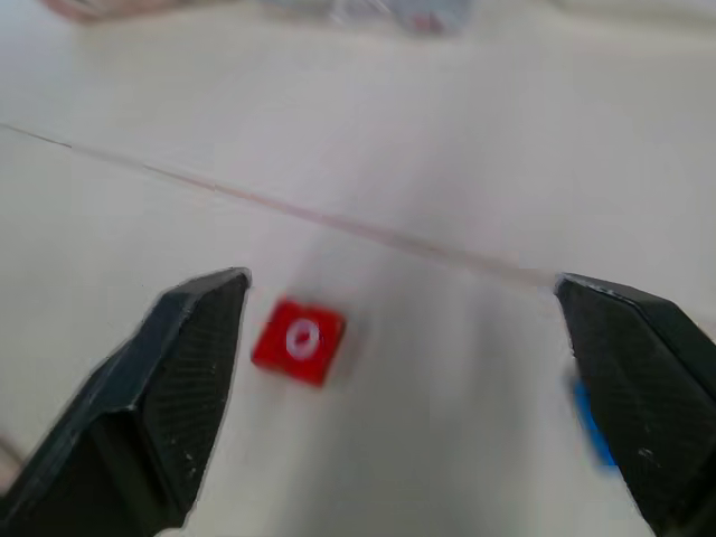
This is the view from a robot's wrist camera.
1. From the camera, how far is point (305, 427), in centimetres? Leave out the unit.
15.5
2. Not the pixel distance, the real one: how far is point (470, 213) from point (305, 427), in centimetres? Leave out the unit.
11.4
3. Which is closer to where the photo was taken from, point (321, 17) or point (131, 173)?
point (131, 173)
4. If you measured from the camera, would point (470, 213) or point (294, 465) be closer?
point (294, 465)
5. Camera-wise, point (336, 285) or point (199, 437), which is closer?
point (199, 437)
